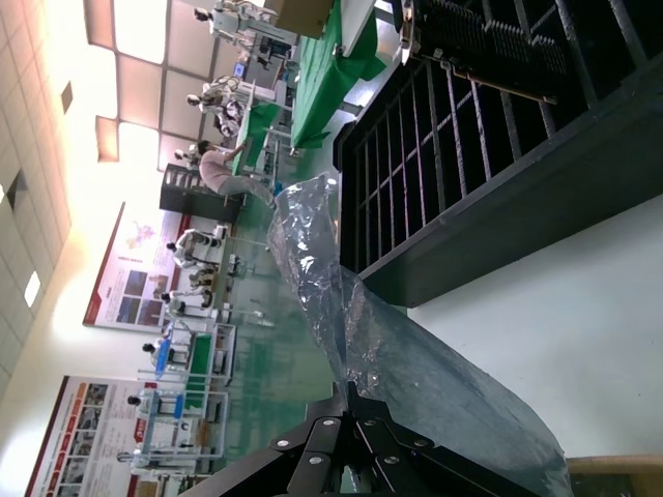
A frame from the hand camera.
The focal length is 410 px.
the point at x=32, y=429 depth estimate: 608 cm
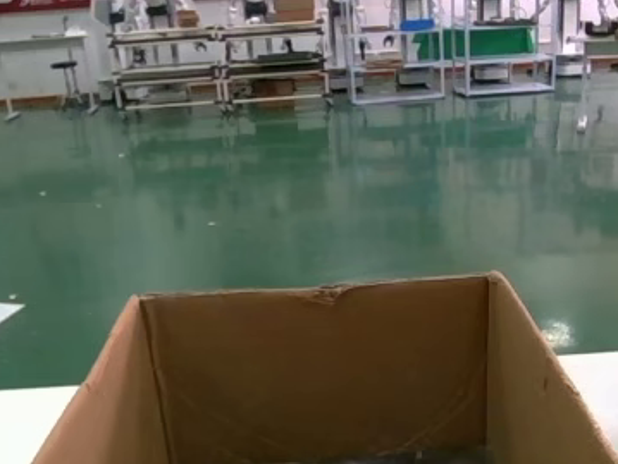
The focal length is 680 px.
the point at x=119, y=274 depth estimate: 297 cm
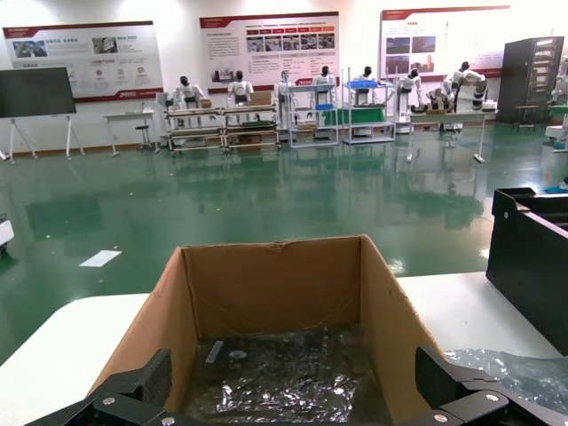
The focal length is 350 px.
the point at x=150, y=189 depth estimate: 427 cm
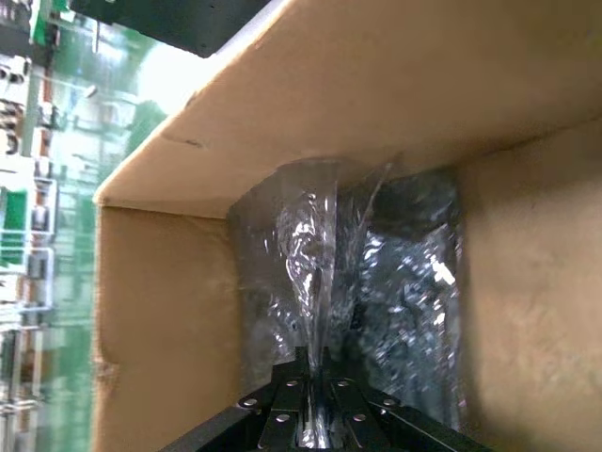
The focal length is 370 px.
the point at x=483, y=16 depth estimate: 11 cm
